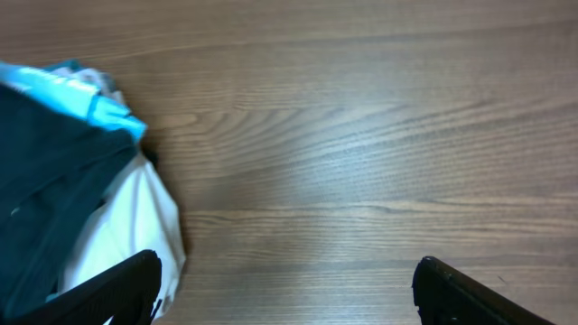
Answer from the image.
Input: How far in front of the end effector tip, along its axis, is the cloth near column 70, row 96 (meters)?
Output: Around 0.178 meters to go.
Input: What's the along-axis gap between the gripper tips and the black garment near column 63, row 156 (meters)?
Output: 0.140 meters or so.
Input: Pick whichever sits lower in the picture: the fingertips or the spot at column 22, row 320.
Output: In the picture, the spot at column 22, row 320 appears lower than the fingertips.
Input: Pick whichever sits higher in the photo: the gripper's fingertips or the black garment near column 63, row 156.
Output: The black garment near column 63, row 156 is higher in the photo.
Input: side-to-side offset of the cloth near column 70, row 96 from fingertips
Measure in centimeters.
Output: Probably 18.8 centimeters to the left.
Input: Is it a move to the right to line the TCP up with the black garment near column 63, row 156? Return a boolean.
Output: False
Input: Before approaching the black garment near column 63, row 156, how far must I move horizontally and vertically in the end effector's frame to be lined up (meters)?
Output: Move the gripper 0.181 meters to the left and 0.025 meters down.
